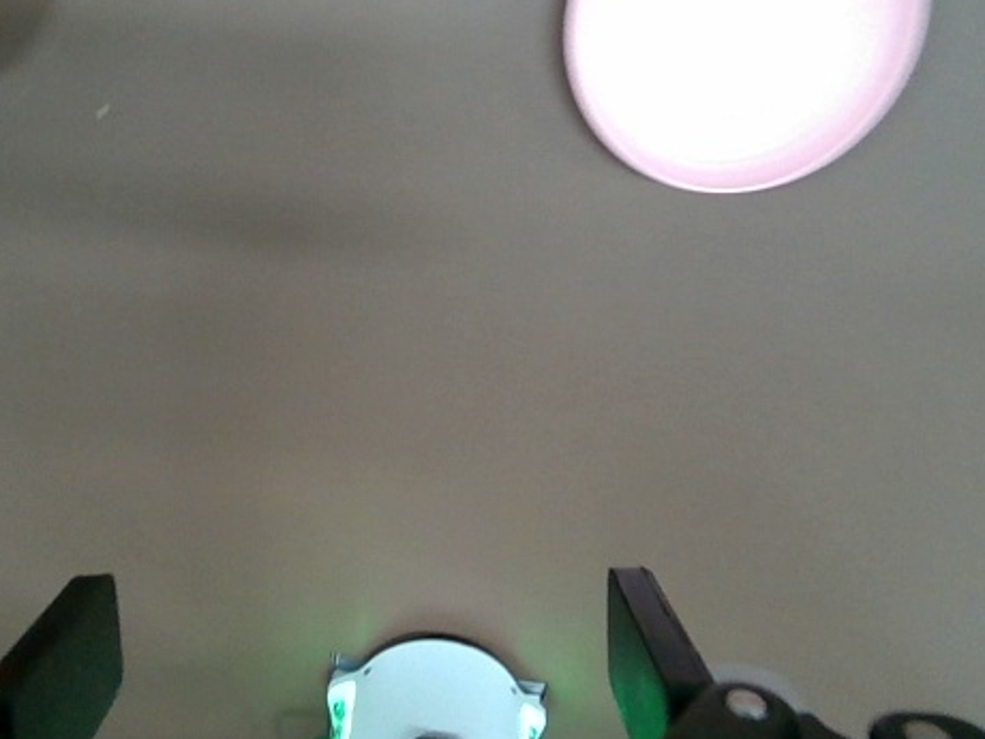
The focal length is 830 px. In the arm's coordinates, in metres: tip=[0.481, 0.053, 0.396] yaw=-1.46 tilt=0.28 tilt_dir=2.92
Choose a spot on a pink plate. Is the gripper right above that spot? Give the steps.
Pink plate: at (748, 9)
Spot straight below the gripper: (452, 143)
Error right in the image: about 0.175 m
Error up in the image: about 0.082 m
Image right, in the arm's axes = (cos(yaw), sin(yaw)) = (cos(-1.46), sin(-1.46)) = (0.111, -0.994)
Image up, in the arm's axes = (-sin(yaw), cos(yaw)) = (0.994, 0.111)
Move = error right * image right + error up * image up = 0.175 * (0.111, -0.994) + 0.082 * (0.994, 0.111) = (0.101, -0.165) m
New position = tip + move = (0.481, 0.053) + (0.101, -0.165) = (0.582, -0.112) m
Length of the move = sqrt(0.101^2 + (-0.165)^2) = 0.193 m
Lined up (within 0.02 m)? 0.193 >= 0.02, so no
